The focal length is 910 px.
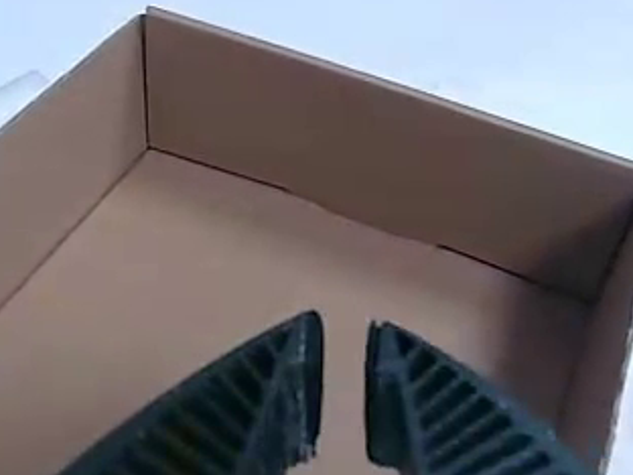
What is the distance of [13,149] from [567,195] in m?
0.14

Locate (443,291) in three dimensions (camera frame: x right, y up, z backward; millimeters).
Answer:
(36, -16, -262)

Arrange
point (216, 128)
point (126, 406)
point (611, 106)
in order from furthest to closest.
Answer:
point (611, 106) → point (216, 128) → point (126, 406)

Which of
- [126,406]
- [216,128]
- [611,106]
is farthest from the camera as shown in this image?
[611,106]

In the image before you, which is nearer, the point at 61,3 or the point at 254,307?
the point at 254,307

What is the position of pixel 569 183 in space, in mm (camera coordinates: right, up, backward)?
(66, 14, -236)

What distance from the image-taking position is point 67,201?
261 mm

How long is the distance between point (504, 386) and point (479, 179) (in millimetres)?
56

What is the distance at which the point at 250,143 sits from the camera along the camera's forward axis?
0.905 ft

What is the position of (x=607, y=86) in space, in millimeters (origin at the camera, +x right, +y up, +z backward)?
(112, 58, -344)

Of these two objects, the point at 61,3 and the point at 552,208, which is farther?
the point at 61,3

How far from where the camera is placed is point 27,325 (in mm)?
244

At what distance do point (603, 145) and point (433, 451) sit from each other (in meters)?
0.24

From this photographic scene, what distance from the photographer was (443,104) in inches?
9.36

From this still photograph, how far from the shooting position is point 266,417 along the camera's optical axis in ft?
0.37

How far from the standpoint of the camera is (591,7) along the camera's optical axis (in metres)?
0.38

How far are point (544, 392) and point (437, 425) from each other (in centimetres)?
14.3

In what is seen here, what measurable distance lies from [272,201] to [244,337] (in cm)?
5.0

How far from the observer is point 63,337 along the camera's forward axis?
9.55 inches

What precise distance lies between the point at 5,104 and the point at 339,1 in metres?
0.14

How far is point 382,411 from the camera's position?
0.12 meters

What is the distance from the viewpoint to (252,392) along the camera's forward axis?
118 mm

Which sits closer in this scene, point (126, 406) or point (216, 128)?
point (126, 406)
